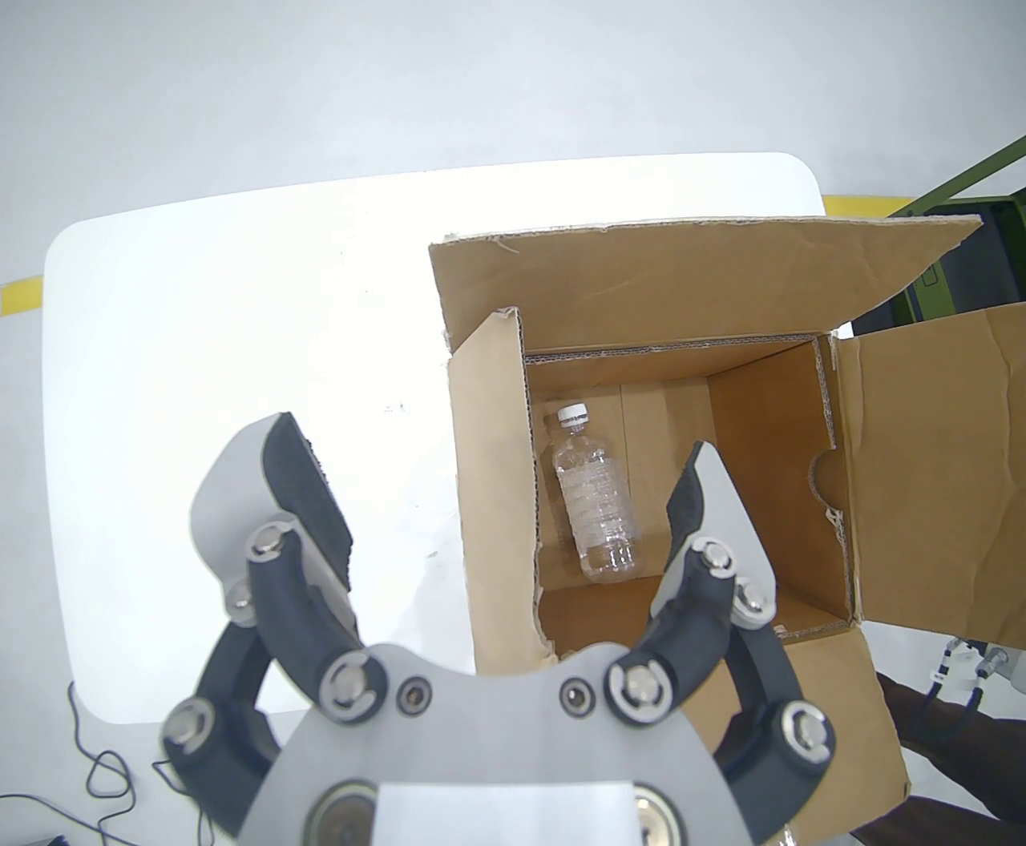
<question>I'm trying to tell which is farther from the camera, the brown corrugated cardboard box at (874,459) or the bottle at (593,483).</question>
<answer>the bottle</answer>
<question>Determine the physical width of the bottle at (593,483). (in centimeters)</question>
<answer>6.7cm</answer>
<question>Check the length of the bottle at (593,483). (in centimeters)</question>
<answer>19.9cm</answer>
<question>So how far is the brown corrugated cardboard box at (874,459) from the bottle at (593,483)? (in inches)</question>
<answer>8.9in</answer>
